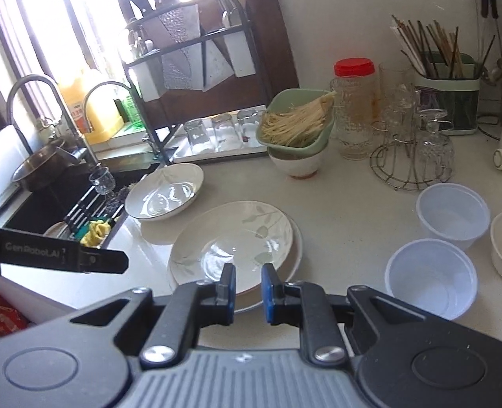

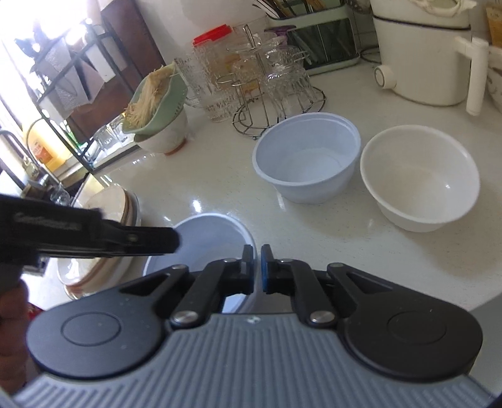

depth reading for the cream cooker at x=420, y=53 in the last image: 8.3 in.
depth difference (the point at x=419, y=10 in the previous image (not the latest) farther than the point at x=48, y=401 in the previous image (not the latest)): 16.9 in.
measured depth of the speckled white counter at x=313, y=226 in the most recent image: 8.8 in.
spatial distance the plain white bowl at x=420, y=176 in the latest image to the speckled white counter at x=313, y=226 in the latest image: 5.3 in.
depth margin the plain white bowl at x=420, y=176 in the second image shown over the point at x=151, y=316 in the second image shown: 6.0 in.
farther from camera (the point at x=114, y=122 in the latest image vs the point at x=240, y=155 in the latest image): The point at x=114, y=122 in the latest image.
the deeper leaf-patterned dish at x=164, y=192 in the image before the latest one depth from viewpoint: 25.2 in.
